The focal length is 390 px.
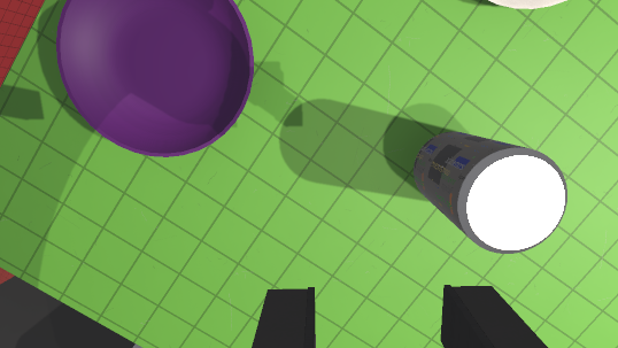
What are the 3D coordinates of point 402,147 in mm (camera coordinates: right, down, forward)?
(83, -23, 343)

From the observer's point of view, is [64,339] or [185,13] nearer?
[185,13]

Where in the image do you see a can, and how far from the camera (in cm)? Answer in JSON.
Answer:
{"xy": [492, 190], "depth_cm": 22.4}

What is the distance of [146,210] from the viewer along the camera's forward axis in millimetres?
360

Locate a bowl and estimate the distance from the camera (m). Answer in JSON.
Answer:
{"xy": [155, 62], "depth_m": 0.332}

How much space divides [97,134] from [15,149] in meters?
0.073

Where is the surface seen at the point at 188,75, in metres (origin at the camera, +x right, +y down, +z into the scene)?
(-0.099, -0.081, 0.333)

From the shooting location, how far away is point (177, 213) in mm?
360

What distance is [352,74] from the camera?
333mm

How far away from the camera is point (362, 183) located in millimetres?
350

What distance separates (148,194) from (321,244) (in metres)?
0.161

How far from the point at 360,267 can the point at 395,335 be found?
8.2 centimetres

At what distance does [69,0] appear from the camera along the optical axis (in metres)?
0.303

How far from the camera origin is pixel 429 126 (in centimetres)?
33.9

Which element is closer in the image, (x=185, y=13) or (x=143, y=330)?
(x=185, y=13)

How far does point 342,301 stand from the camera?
372 millimetres

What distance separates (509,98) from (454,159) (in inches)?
4.67

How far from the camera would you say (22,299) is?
0.599 meters
